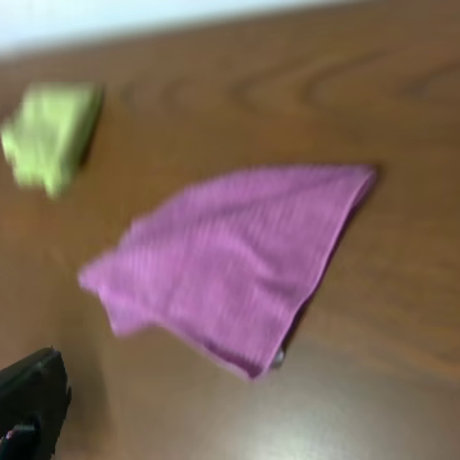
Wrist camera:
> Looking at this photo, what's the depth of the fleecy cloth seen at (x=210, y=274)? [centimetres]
Its depth is about 43.7 cm.
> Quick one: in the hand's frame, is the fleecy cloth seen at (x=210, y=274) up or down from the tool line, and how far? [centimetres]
You'd move 15.4 cm down.
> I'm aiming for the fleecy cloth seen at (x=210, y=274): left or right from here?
The fleecy cloth seen at (x=210, y=274)? left.
